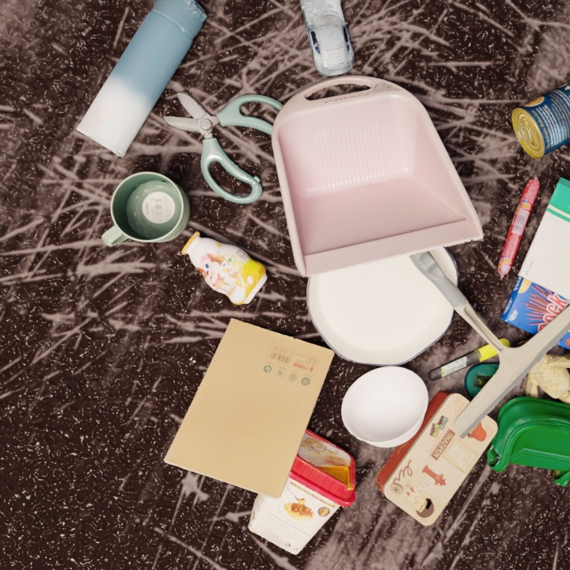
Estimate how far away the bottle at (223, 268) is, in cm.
94.0
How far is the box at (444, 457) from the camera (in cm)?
99.7
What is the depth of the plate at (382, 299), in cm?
98.2
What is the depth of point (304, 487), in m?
0.896
